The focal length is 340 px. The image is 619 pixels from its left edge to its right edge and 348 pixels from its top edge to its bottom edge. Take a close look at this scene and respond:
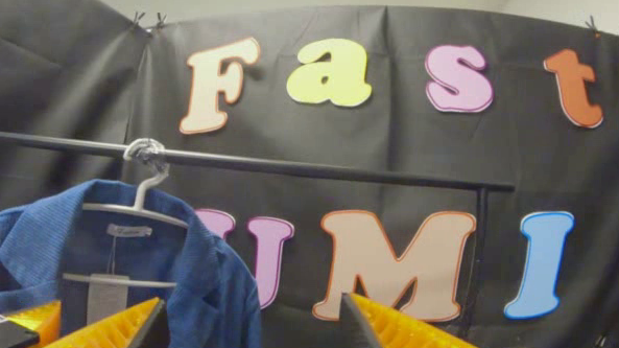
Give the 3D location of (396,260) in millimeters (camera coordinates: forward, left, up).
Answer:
(706, -199, -218)

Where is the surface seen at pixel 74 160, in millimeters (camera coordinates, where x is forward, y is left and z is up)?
(760, 651, 39)

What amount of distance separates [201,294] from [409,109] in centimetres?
70.0

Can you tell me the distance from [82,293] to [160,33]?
127.3cm

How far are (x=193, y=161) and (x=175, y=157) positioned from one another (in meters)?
0.022

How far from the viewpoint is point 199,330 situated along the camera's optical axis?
371 mm

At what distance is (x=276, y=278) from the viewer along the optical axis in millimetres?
759

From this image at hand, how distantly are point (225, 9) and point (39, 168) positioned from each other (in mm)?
1039

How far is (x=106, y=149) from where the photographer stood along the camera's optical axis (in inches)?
13.94

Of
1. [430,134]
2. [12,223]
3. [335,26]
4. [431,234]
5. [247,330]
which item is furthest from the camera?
[335,26]

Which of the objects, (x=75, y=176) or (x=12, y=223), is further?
(x=75, y=176)

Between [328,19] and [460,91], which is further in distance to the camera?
[328,19]

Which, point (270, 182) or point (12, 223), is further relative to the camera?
point (270, 182)

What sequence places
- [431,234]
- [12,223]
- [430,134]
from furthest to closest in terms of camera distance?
[430,134], [431,234], [12,223]

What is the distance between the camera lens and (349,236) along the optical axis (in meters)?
0.740

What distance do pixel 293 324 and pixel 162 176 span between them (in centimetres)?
54.5

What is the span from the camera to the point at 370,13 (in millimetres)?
974

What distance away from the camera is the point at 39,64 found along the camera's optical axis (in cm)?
67.6

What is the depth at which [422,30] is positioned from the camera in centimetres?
90.8

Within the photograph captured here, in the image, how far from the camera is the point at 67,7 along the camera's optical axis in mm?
765

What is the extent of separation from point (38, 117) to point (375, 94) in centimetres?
93.9

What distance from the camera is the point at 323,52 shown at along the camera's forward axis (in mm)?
948

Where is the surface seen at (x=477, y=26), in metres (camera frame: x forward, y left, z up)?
(0.874, -0.565, 0.517)
